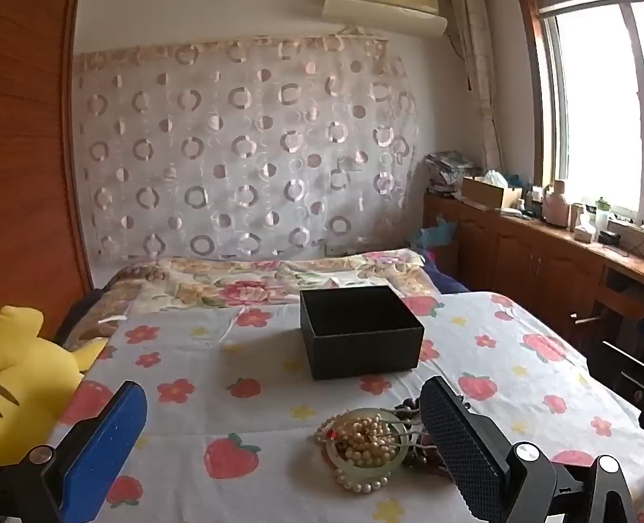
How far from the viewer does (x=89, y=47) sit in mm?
1545

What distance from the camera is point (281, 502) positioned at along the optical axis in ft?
0.684

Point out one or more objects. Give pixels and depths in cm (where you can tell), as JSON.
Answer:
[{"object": "pearl necklace", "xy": [367, 441]}, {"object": "pale jade bangle", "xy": [341, 464]}, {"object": "yellow plush toy", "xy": [3, 391], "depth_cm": 35.9}, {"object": "wooden wardrobe", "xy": [3, 143]}, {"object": "folded floral quilt", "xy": [262, 278], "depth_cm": 139.0}]

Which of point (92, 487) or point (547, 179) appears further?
point (547, 179)

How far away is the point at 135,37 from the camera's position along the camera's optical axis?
1627 mm

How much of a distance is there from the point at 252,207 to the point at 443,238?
4.064ft

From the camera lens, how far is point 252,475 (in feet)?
0.763

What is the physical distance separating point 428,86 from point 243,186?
1.532 m

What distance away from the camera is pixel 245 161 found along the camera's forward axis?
6.778 feet

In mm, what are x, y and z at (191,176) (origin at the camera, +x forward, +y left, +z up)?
(2002, 815, 556)

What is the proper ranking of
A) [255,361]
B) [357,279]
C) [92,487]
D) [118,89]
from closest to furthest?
[92,487]
[255,361]
[357,279]
[118,89]

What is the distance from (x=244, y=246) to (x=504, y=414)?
6.798 feet

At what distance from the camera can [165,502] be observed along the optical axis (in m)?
0.193

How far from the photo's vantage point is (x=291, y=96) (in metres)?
2.001

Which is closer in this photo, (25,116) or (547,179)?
(25,116)

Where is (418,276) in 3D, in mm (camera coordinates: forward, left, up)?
(1380, -402, -57)

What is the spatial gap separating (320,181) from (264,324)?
185.2 centimetres

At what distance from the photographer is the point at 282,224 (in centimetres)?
224.8
